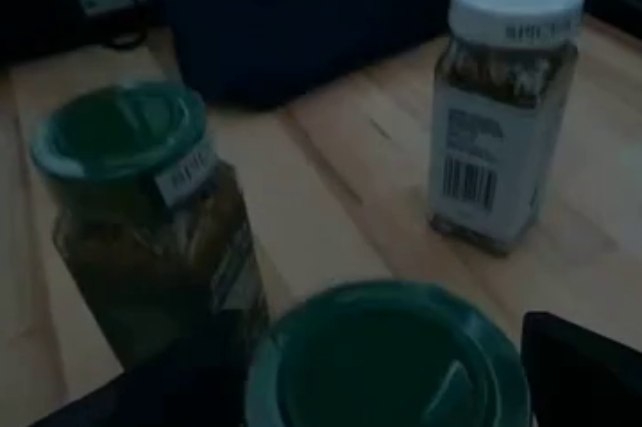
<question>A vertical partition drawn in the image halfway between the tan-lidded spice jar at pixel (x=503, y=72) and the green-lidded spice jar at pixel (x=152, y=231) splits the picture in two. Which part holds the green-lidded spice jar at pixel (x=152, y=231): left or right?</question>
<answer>left</answer>
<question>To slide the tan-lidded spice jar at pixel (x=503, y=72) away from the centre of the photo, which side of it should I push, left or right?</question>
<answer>left</answer>
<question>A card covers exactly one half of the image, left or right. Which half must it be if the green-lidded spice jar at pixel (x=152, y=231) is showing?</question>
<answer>right</answer>
